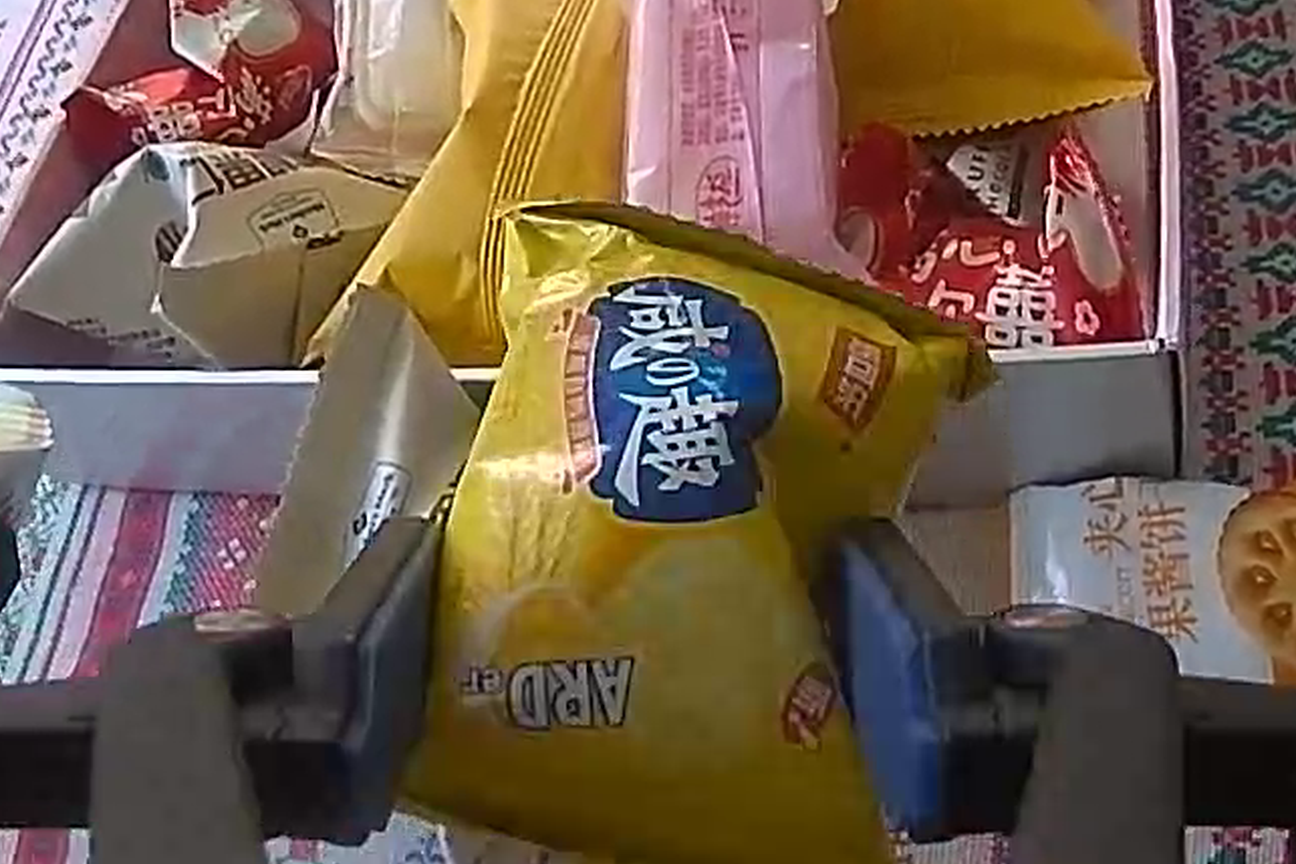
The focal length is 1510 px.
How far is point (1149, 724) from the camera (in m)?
0.081
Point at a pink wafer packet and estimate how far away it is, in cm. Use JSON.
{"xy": [730, 81], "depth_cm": 25.1}
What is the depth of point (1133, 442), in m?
0.223
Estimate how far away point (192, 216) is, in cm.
29.1
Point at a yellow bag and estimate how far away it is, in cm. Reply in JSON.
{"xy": [698, 407], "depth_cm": 13.5}
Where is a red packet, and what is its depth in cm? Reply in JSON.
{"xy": [248, 71], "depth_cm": 35.0}
